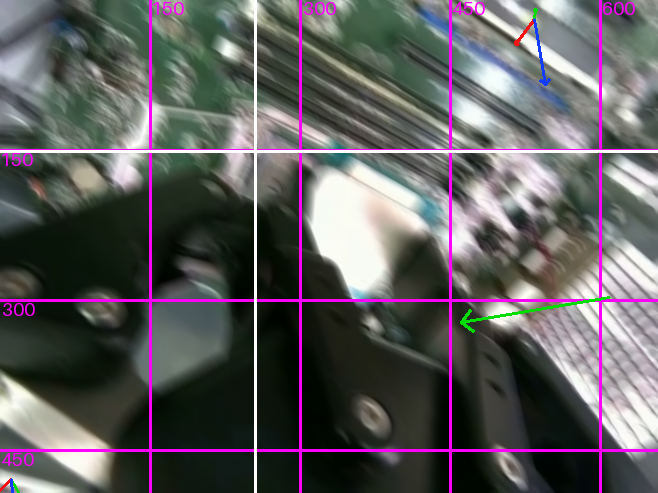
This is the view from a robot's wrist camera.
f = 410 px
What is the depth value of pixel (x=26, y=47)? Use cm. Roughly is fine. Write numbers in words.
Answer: Twenty-two centimetres
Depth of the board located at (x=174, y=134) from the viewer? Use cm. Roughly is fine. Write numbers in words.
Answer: Twenty-three centimetres
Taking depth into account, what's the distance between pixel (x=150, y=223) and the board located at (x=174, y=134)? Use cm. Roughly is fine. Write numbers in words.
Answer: Seventeen centimetres
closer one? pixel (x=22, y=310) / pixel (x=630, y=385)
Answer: Pixel (x=22, y=310)
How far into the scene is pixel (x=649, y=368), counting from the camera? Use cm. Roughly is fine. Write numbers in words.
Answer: Seventeen centimetres
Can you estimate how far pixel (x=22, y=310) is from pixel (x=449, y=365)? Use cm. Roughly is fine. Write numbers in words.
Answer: Eight centimetres
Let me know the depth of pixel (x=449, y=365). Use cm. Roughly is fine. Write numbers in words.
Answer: Nine centimetres
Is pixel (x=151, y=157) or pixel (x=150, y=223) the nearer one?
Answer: Pixel (x=150, y=223)
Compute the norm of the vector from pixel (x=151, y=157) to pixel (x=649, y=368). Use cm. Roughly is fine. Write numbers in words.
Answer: Twenty-seven centimetres
